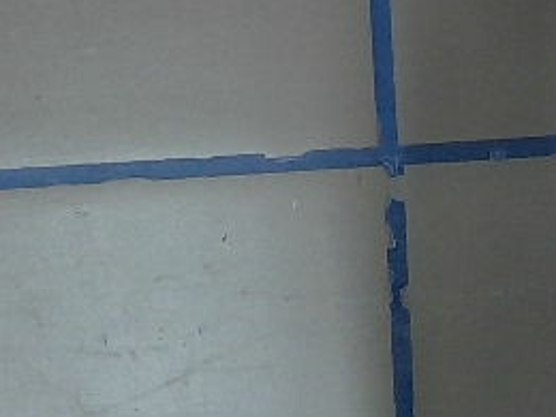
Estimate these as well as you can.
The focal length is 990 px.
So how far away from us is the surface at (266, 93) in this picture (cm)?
Approx. 49.0 centimetres.
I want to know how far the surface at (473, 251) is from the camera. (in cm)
Approx. 49.8 centimetres.
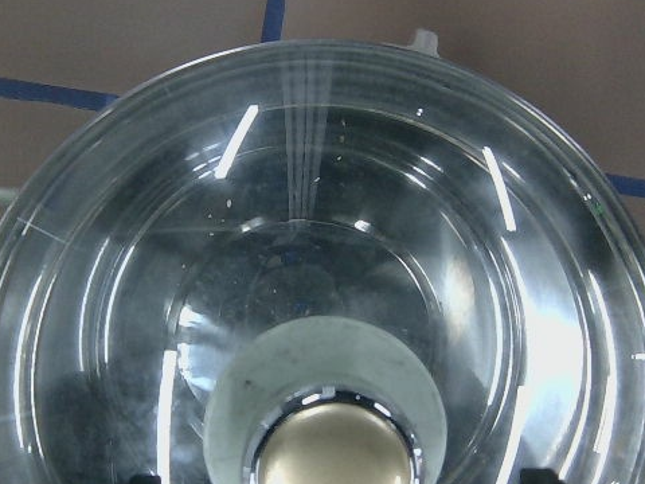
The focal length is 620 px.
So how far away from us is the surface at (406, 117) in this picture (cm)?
Approx. 20.9 centimetres.
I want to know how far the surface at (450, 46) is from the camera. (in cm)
Approx. 33.8 centimetres.
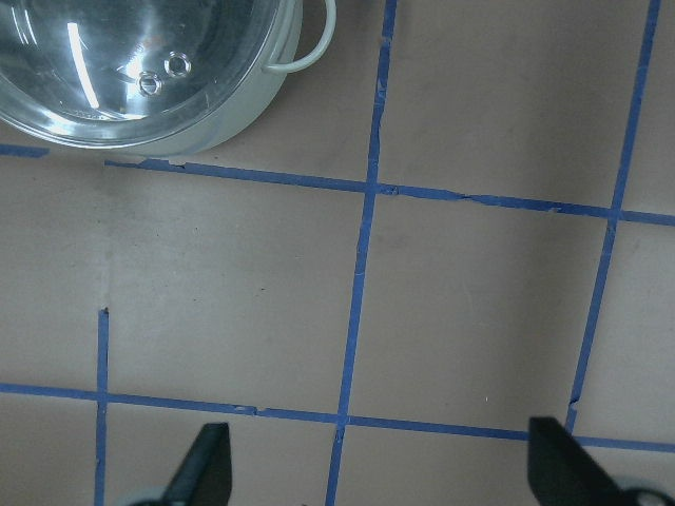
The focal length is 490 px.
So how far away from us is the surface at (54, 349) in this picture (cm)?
Approx. 48.7 centimetres.
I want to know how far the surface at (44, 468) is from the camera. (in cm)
Approx. 51.0 centimetres.
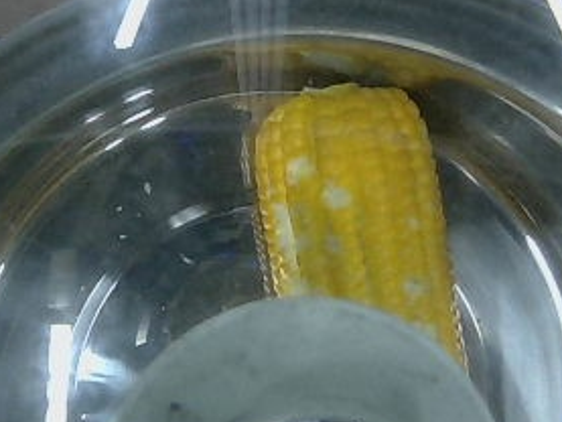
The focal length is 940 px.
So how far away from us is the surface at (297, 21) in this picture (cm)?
Approx. 22.4 centimetres.
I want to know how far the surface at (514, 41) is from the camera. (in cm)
Approx. 21.9 centimetres.
